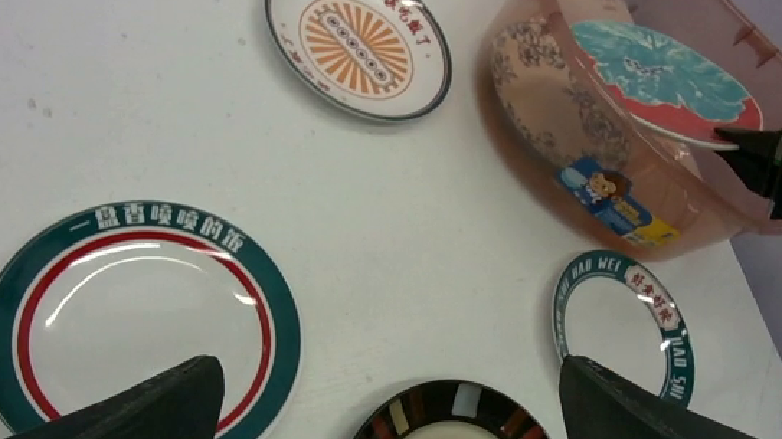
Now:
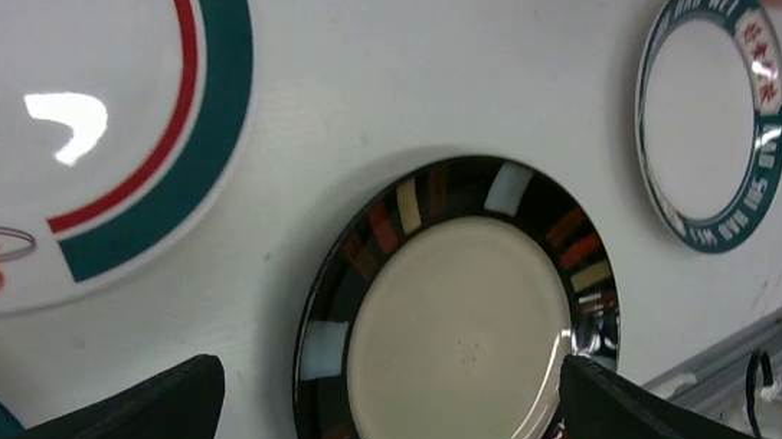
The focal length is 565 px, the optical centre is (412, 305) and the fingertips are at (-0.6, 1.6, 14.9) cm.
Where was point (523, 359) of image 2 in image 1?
out of view
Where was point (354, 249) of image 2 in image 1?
out of view
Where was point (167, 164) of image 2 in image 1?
[254, 401]
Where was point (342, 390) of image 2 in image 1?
out of view
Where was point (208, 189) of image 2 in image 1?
[276, 413]
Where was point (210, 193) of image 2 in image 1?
[277, 416]
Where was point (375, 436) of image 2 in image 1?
out of view
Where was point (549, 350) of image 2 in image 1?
out of view
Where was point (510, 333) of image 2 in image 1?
out of view
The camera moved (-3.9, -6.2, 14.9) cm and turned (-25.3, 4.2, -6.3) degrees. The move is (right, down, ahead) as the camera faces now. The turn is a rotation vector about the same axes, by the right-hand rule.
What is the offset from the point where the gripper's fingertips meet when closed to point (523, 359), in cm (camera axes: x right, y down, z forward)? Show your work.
In image 1: out of view, so can't triangulate
Depth by eye ≈ 34.2 cm
Right of the camera = (x - centre x) × depth / focal length = (523 - 412) × 34.2 / 565 = 6.7 cm
Down from the camera = (y - centre y) × depth / focal length = (359 - 305) × 34.2 / 565 = 3.3 cm
Offset = (right, down, depth) - fingertips = (6.7, 3.3, 34.2) - (-0.6, 1.6, 14.9) = (7.3, 1.7, 19.3) cm
Would the fingertips close on that exact spot? no
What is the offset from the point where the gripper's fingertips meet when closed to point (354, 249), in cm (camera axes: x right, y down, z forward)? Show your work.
In image 1: out of view, so can't triangulate
Depth by eye ≈ 26.0 cm
Right of the camera = (x - centre x) × depth / focal length = (354 - 412) × 26.0 / 565 = -2.7 cm
Down from the camera = (y - centre y) × depth / focal length = (249 - 305) × 26.0 / 565 = -2.6 cm
Offset = (right, down, depth) - fingertips = (-2.7, -2.6, 26.0) - (-0.6, 1.6, 14.9) = (-2.1, -4.2, 11.1) cm
Would the fingertips close on that exact spot? no
